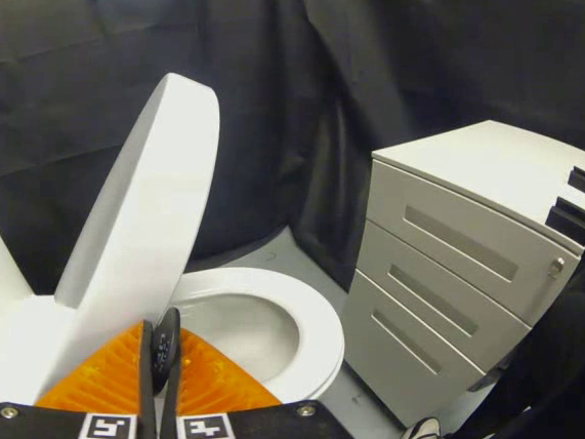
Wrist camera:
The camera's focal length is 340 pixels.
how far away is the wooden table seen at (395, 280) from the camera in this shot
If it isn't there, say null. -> null
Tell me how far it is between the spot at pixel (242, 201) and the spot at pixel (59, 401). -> 48.4 in
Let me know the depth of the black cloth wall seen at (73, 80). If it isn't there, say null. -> 29.6 in
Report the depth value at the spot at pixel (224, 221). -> 49.9 in
